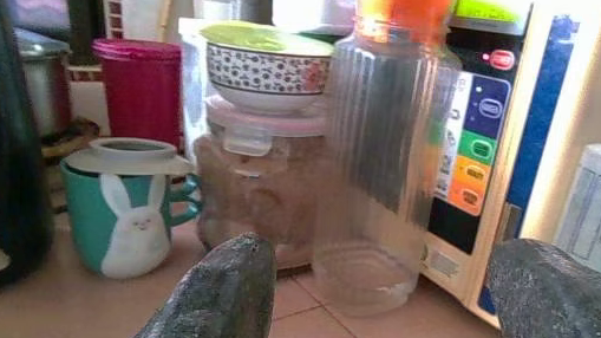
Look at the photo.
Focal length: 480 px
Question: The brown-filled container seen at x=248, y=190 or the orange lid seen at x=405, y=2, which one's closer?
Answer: The orange lid.

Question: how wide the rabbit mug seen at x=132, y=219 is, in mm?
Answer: About 104 mm.

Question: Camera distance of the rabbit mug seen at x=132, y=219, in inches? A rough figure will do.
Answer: About 15 in.

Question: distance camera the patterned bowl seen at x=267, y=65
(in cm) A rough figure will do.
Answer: About 35 cm.

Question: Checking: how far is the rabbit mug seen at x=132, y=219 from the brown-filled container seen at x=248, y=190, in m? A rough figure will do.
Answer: About 0.09 m.

